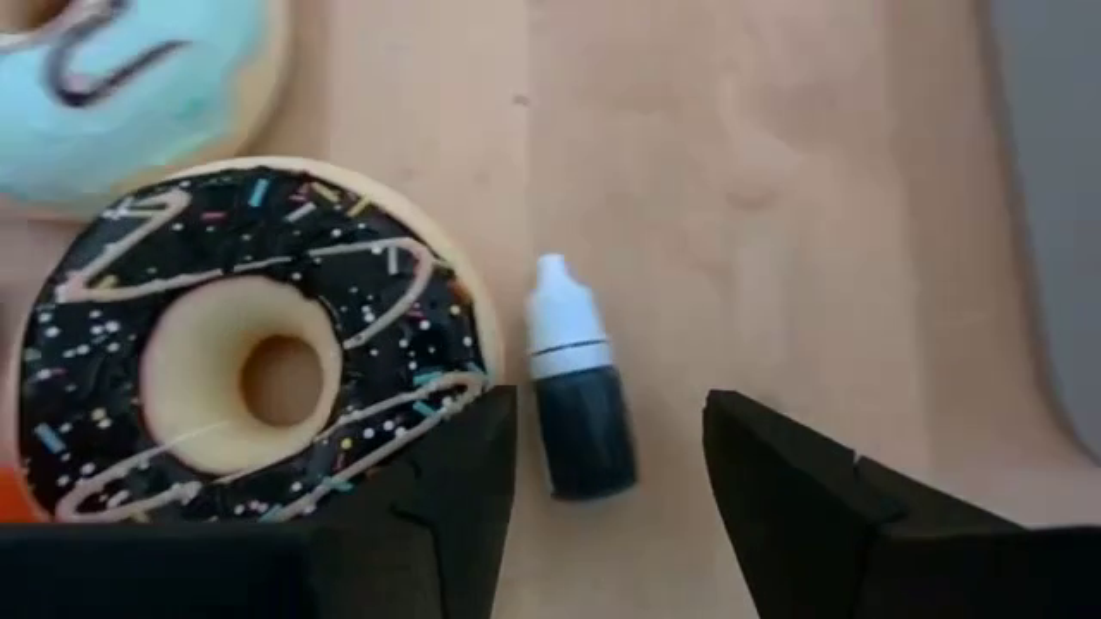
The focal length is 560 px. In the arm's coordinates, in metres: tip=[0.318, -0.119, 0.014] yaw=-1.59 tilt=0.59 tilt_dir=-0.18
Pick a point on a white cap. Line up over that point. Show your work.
White cap: at (568, 336)
Where the gripper would land: (608, 410)
Gap right in the image ≈ -0.008 m
Gap up in the image ≈ 0.014 m
Image right, in the arm's axes = (cos(yaw), sin(yaw)) = (cos(-1.59), sin(-1.59)) = (-0.019, -1.000)
Image up, in the arm's axes = (-sin(yaw), cos(yaw)) = (1.000, -0.019)
Move = gap right × image right + gap up × image up = -0.008 × (-0.019, -1.000) + 0.014 × (1.000, -0.019) = (0.014, 0.008) m
New position = tip + move = (0.318, -0.119) + (0.014, 0.008) = (0.332, -0.111) m
Length of the move = √(0.014² + 0.008²) = 0.016 m
Already lined up (within 0.02 m)? 0.016 < 0.02, so yes
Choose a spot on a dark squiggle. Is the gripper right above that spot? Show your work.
Dark squiggle: at (78, 97)
Where the gripper would land: (608, 410)
Gap right in the image ≈ -0.094 m
Gap up in the image ≈ 0.050 m
Image right, in the arm's axes = (cos(yaw), sin(yaw)) = (cos(-1.59), sin(-1.59)) = (-0.019, -1.000)
Image up, in the arm's axes = (-sin(yaw), cos(yaw)) = (1.000, -0.019)
Move = gap right × image right + gap up × image up = -0.094 × (-0.019, -1.000) + 0.050 × (1.000, -0.019) = (0.052, 0.093) m
New position = tip + move = (0.318, -0.119) + (0.052, 0.093) = (0.370, -0.026) m
Length of the move = √(0.052² + 0.093²) = 0.107 m
Lined up (within 0.02 m)? 0.107 ≥ 0.02, so no
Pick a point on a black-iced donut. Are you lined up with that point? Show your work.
Black-iced donut: at (250, 222)
Where the gripper would land: (608, 410)
Gap right in the image ≈ -0.064 m
Gap up in the image ≈ 0.029 m
Image right, in the arm's axes = (cos(yaw), sin(yaw)) = (cos(-1.59), sin(-1.59)) = (-0.019, -1.000)
Image up, in the arm's axes = (-sin(yaw), cos(yaw)) = (1.000, -0.019)
Move = gap right × image right + gap up × image up = -0.064 × (-0.019, -1.000) + 0.029 × (1.000, -0.019) = (0.030, 0.063) m
New position = tip + move = (0.318, -0.119) + (0.030, 0.063) = (0.348, -0.056) m
Length of the move = √(0.030² + 0.063²) = 0.070 m
Lined up (within 0.02 m)? 0.070 ≥ 0.02, so no
